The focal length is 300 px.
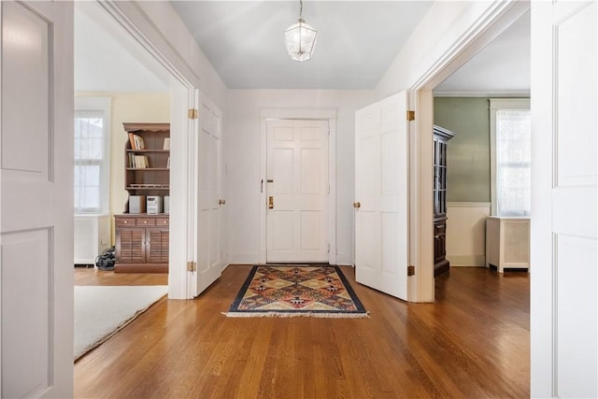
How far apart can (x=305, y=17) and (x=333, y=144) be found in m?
2.08

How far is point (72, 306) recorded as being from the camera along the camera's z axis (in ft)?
4.29

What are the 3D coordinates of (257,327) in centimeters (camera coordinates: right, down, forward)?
(-31, 95, 222)

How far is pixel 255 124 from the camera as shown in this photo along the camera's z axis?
14.5 ft

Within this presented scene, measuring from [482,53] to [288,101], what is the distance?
245 centimetres

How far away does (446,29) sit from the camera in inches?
86.3

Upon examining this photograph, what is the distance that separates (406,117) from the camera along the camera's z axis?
9.42 feet

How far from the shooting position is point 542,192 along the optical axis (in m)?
1.25

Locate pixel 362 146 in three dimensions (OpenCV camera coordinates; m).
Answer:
(0.73, -0.62, 3.47)

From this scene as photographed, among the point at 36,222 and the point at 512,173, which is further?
the point at 512,173

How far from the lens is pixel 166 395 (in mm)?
1446

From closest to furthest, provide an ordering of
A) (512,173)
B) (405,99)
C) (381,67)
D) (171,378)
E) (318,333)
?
(171,378) → (318,333) → (405,99) → (381,67) → (512,173)

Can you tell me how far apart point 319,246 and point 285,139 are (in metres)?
1.67

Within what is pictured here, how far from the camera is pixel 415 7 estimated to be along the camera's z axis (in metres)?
2.42

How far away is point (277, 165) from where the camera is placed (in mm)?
4469

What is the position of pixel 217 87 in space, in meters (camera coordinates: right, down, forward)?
(-1.05, -1.44, 3.82)

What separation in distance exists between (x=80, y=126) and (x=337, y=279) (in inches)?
176

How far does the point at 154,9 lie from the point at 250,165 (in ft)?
8.20

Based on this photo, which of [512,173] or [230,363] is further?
[512,173]

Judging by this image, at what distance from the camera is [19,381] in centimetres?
105

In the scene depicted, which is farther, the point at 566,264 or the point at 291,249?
the point at 291,249

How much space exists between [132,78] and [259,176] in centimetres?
214

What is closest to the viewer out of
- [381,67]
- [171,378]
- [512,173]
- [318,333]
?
[171,378]
